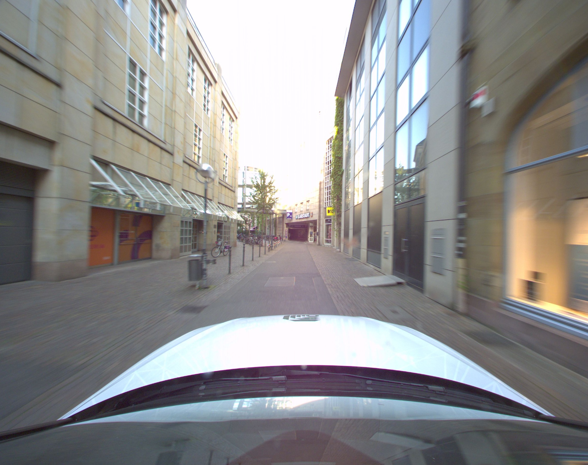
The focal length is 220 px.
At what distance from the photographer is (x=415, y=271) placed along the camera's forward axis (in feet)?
19.4

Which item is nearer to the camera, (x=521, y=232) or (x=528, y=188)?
(x=521, y=232)

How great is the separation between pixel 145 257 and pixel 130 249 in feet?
3.64

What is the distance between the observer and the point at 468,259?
410cm

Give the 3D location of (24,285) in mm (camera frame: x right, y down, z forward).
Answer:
(-7145, 1391, 5736)

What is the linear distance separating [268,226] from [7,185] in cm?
5057

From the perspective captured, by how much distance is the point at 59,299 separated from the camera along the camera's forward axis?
16.1 ft

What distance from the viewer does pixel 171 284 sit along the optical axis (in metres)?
6.45

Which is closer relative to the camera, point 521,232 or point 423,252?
point 521,232

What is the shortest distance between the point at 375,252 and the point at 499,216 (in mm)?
5696

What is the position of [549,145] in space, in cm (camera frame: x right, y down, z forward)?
(455, -153, 398)

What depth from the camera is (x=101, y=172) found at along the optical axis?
282 inches

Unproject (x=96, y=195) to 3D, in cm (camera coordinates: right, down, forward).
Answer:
(-704, -124, 768)

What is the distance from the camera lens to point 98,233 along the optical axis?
27.9 feet

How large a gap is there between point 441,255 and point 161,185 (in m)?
11.6

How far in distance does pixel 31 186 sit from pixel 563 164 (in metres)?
12.3

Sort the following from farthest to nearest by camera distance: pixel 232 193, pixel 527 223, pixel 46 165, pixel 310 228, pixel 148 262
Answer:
pixel 310 228
pixel 232 193
pixel 148 262
pixel 46 165
pixel 527 223

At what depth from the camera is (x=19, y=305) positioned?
442 centimetres

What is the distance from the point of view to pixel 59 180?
626 cm

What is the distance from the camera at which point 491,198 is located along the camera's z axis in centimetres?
367

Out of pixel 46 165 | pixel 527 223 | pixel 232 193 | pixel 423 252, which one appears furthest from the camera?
pixel 232 193

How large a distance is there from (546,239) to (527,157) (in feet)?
5.00

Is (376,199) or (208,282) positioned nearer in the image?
(208,282)
